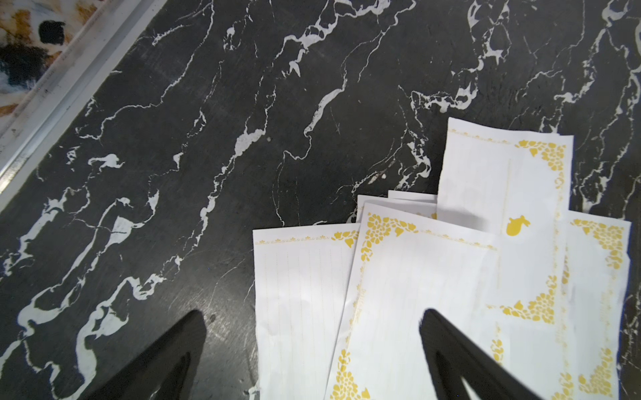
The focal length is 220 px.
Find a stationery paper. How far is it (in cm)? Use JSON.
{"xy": [303, 257], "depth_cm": 17.3}
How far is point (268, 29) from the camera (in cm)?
18.2
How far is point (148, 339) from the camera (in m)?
0.159
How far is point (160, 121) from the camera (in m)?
0.169
